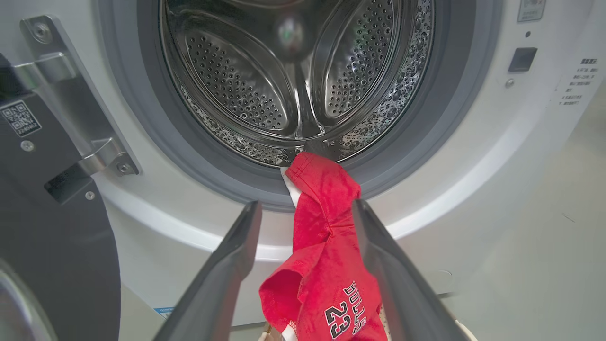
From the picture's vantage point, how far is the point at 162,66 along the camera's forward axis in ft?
0.62

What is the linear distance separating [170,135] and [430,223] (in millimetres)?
318

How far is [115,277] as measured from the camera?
198 millimetres

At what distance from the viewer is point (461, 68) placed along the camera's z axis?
0.21 metres

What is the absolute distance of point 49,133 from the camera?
14.9 centimetres

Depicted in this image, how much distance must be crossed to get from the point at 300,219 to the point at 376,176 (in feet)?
0.33

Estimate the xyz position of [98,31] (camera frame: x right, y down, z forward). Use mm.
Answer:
(-148, -108, 159)

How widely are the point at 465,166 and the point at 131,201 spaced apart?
37.5cm

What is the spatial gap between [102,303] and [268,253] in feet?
0.57

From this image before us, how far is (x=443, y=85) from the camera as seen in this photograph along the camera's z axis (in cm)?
22.7

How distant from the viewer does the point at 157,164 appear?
0.23m

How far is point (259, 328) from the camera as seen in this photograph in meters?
0.40

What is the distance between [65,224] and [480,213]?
43.1 centimetres

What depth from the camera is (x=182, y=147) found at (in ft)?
0.74

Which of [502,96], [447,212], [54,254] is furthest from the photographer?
[447,212]

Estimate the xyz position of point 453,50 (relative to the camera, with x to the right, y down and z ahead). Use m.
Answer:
(0.141, -0.122, 0.211)

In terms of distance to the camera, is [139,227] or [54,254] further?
[139,227]

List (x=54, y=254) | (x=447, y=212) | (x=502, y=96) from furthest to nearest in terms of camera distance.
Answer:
1. (x=447, y=212)
2. (x=502, y=96)
3. (x=54, y=254)

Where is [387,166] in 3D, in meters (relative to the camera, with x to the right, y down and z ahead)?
(0.095, -0.017, 0.259)

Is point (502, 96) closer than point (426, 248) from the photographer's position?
Yes

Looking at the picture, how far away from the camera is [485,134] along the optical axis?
0.24m

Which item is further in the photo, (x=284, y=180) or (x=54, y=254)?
(x=284, y=180)

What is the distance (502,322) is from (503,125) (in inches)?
18.26
